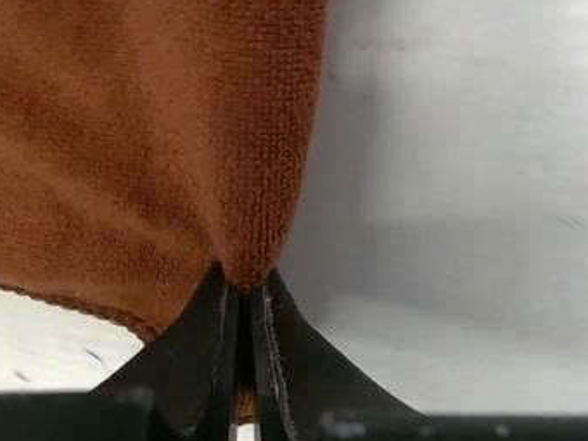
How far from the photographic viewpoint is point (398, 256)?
149mm

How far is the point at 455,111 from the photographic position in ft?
0.429

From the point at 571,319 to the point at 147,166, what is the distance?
0.310 feet

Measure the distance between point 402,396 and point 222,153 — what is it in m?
0.077

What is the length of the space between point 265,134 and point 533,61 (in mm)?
50

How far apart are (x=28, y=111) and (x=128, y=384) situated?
3.40 inches

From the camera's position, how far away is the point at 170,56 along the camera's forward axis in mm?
128

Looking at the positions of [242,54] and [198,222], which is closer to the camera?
[242,54]

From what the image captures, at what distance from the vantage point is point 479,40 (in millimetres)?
124

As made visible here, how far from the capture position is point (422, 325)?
0.156 m

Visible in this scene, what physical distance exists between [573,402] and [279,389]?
0.323 feet

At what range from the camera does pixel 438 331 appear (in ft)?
0.509

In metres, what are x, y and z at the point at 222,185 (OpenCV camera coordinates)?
(-0.014, -0.007, 0.131)

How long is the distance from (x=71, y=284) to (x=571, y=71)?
120 mm

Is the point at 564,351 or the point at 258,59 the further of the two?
the point at 564,351

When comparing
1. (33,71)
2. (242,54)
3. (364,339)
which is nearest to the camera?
(242,54)

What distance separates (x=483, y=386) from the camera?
159 millimetres

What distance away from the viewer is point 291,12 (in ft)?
0.387

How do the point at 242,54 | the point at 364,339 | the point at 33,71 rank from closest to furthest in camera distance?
the point at 242,54
the point at 33,71
the point at 364,339

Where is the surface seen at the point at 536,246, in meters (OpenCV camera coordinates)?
(0.048, 0.005, 0.139)

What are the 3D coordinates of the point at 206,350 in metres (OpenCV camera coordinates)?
(-0.012, 0.018, 0.095)

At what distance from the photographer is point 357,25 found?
12.8 cm

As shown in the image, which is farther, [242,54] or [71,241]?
[71,241]
